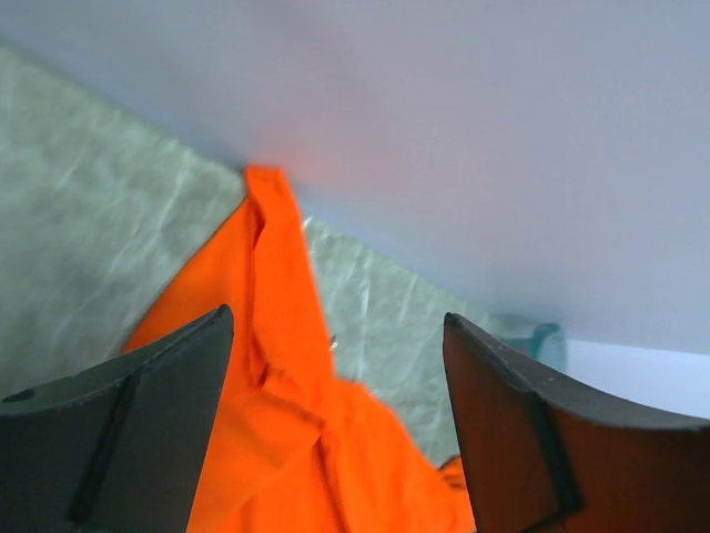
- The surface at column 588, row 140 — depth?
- Approximately 18.3 cm
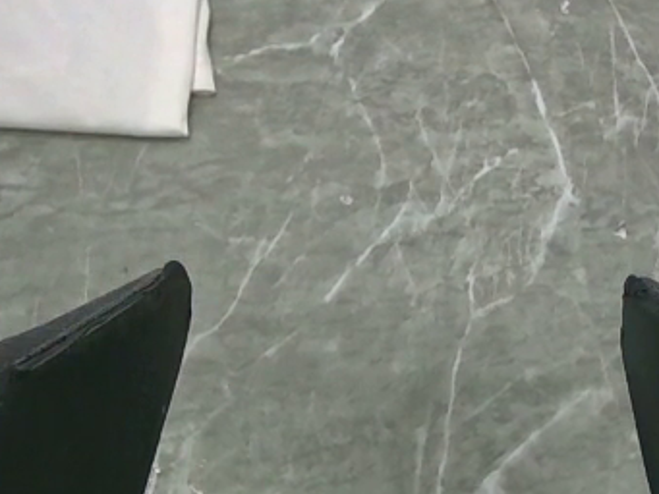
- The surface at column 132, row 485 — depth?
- Approximately 13.2 cm
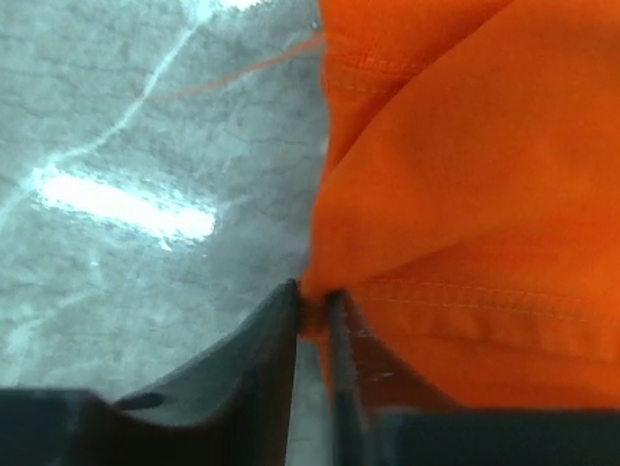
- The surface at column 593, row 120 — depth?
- Approximately 13.0 cm
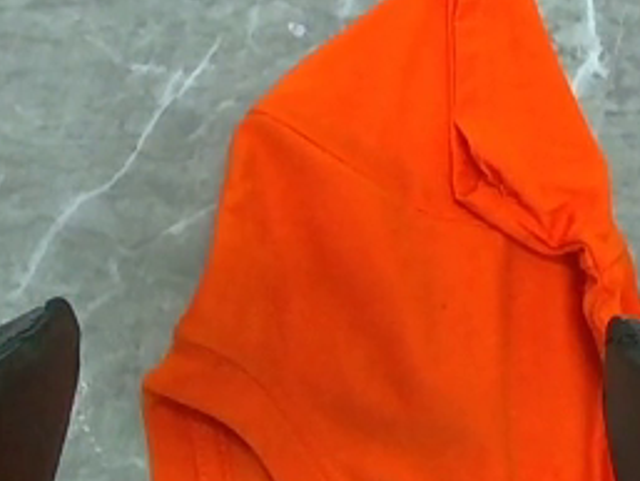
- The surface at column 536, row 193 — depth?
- Approximately 40.6 cm
